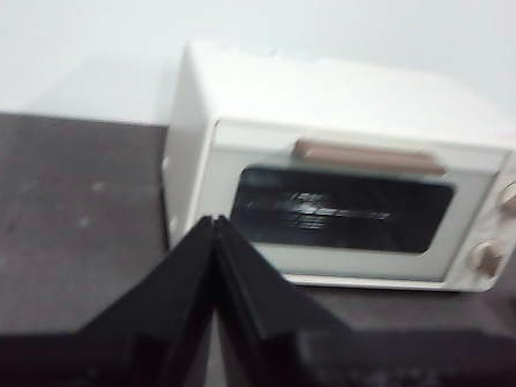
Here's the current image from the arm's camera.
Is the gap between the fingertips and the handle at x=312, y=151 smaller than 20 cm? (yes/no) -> No
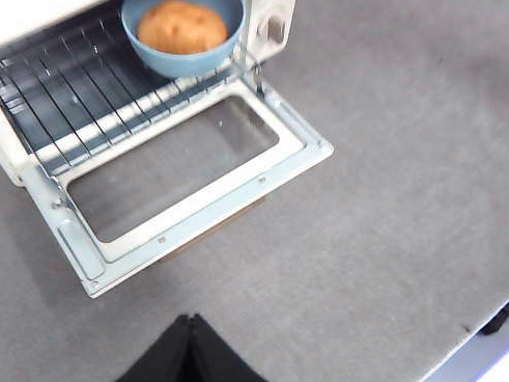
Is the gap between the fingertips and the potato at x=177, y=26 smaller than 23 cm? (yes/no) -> No
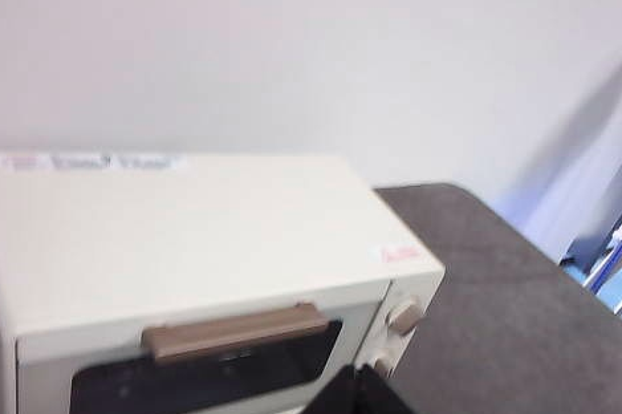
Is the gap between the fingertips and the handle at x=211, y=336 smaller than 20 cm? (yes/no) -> No
